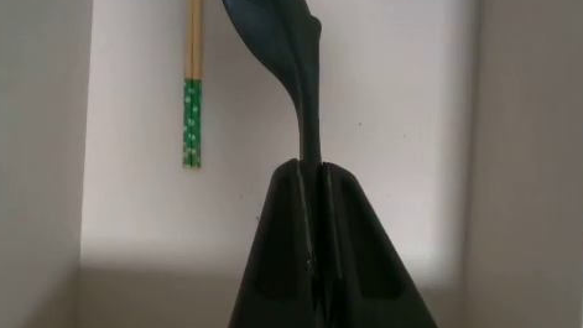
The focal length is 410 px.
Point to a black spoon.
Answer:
(274,26)

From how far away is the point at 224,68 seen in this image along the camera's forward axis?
0.347 m

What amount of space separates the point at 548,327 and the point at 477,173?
0.415 ft

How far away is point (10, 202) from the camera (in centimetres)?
24.9

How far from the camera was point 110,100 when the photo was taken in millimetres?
344

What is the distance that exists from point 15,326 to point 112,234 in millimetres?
100

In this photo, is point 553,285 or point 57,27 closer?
point 553,285

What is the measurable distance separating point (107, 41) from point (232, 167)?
0.492 ft

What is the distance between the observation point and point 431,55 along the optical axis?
339 millimetres

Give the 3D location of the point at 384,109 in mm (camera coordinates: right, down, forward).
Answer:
(77, -45, 343)

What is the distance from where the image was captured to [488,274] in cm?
28.0

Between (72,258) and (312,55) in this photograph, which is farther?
(72,258)

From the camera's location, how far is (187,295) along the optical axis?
0.335 meters

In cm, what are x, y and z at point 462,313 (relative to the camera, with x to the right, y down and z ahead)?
(13.4, 11.8, 31.4)

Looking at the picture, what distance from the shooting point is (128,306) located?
1.086ft

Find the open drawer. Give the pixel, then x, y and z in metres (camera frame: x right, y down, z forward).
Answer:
[12, 150], at (-0.175, -0.009, 0.250)

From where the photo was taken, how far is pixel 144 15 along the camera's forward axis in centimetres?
34.8

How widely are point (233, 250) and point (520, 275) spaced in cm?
21.2

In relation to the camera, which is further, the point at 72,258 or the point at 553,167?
the point at 72,258
